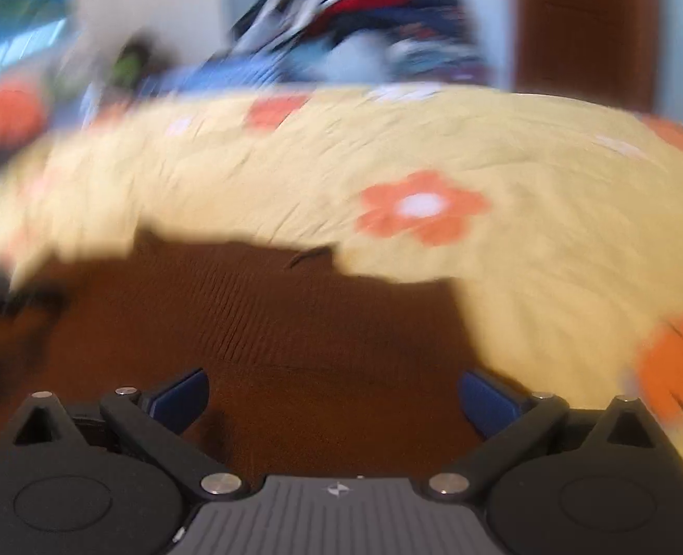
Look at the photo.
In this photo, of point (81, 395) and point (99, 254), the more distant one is point (99, 254).
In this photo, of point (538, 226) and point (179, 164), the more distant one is point (179, 164).
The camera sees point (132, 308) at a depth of 0.215 m.
